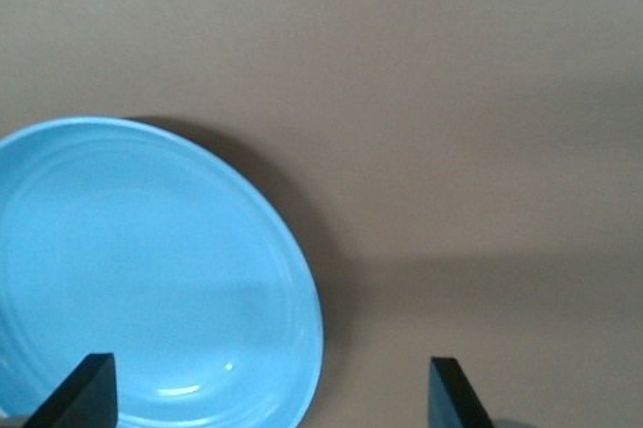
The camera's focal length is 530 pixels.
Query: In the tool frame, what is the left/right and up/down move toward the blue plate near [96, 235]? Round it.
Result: left 0.10 m, then up 0.02 m
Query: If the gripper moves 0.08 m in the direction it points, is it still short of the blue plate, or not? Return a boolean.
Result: true
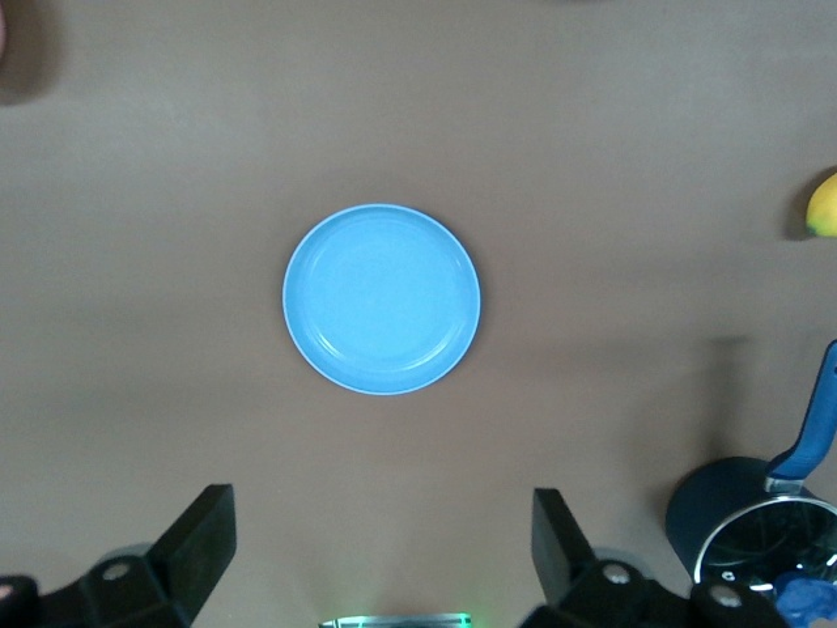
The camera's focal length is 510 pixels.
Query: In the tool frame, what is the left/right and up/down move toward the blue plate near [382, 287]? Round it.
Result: left 0.03 m, then up 0.05 m
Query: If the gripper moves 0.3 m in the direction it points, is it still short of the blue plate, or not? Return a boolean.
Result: true
